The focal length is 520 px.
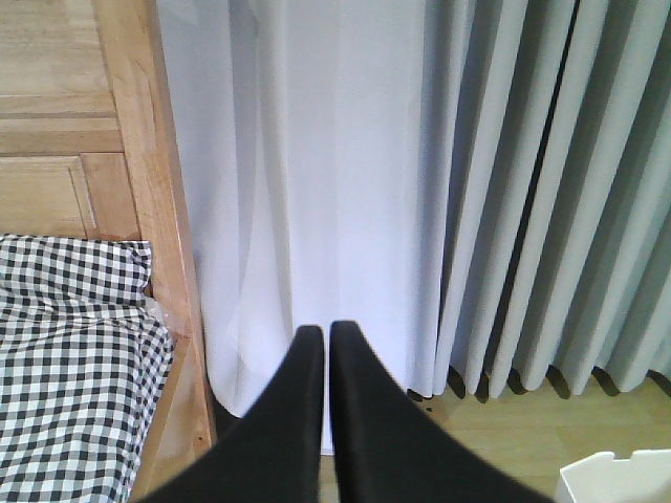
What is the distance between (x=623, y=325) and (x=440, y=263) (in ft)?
1.818

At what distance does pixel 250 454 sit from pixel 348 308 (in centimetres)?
94.3

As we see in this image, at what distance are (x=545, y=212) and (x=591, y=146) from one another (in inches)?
5.96

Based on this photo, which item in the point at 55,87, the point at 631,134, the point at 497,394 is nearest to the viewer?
the point at 55,87

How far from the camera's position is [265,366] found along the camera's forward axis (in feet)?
3.306

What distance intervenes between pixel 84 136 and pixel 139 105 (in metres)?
0.101

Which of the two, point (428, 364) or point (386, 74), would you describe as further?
point (428, 364)

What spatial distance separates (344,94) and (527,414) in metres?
0.940

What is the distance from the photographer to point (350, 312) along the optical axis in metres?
1.011

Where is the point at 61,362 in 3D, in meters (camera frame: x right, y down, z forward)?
(-0.336, 0.168, 0.668)

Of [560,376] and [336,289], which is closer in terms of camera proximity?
[336,289]

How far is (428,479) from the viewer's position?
0.062 meters

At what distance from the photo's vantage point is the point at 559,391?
1364 millimetres

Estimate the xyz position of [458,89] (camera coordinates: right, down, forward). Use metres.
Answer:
(0.234, -0.247, 0.916)

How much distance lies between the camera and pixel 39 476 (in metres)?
0.554

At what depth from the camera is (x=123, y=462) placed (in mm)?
592

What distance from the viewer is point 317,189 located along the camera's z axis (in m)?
0.893

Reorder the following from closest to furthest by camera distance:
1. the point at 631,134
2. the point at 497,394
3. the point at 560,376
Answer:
the point at 631,134 → the point at 497,394 → the point at 560,376

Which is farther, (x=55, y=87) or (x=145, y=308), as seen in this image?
(x=145, y=308)

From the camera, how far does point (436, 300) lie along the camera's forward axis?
1.149 meters

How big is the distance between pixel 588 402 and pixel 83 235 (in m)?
1.243

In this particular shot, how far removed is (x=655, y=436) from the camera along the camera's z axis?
1.245 m

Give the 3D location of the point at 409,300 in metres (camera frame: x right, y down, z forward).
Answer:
(0.162, 0.135, 1.002)
